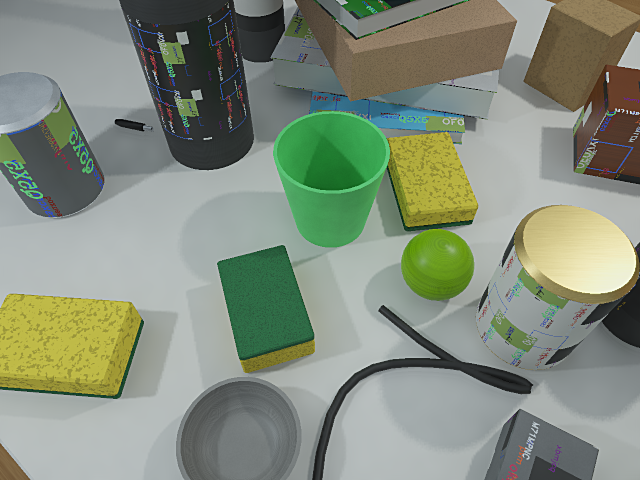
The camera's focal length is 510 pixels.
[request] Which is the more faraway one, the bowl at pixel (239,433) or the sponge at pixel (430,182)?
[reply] sponge
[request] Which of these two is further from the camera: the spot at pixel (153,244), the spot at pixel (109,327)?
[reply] spot at pixel (153,244)
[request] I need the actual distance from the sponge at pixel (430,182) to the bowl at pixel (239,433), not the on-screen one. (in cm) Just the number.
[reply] 26.4
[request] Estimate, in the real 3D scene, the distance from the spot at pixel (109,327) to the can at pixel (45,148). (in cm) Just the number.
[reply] 15.8
